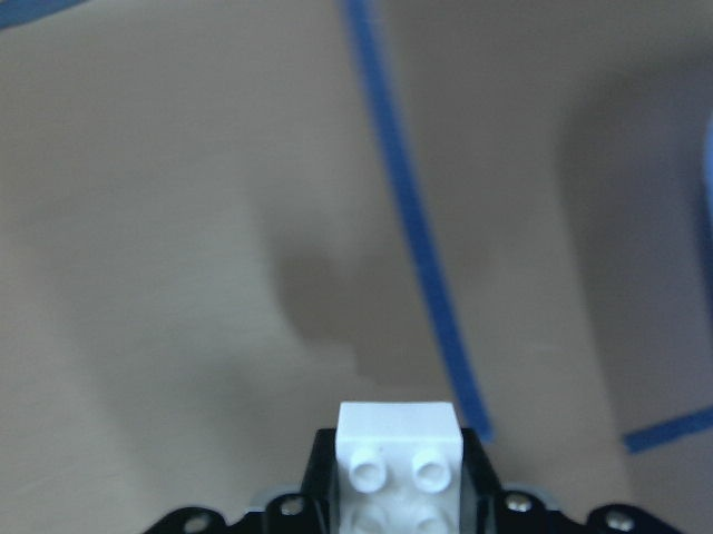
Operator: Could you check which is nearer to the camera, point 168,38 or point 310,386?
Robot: point 168,38
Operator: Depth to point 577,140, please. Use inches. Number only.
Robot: 7.9
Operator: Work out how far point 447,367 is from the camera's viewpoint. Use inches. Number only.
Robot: 8.7
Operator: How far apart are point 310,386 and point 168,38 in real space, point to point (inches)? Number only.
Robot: 5.8
